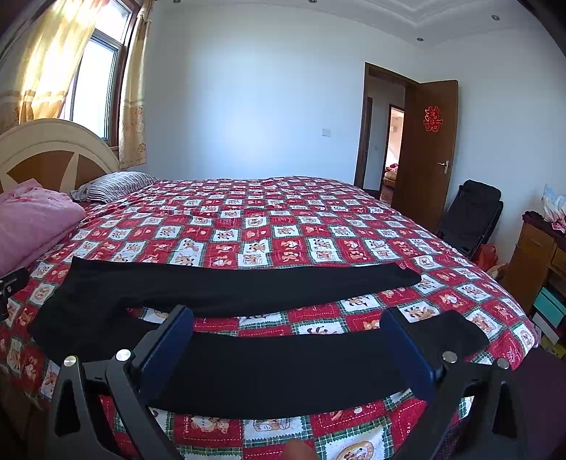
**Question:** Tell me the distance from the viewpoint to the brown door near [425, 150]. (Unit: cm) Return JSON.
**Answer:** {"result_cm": 231.2}

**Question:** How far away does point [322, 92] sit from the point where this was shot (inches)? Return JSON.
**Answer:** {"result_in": 87.6}

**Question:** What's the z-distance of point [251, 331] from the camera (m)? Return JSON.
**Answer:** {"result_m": 0.335}

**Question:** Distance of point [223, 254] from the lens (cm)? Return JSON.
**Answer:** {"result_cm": 57.9}

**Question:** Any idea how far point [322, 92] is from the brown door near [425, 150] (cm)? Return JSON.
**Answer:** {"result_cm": 147.6}

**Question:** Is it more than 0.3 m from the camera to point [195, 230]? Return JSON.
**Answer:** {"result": true}

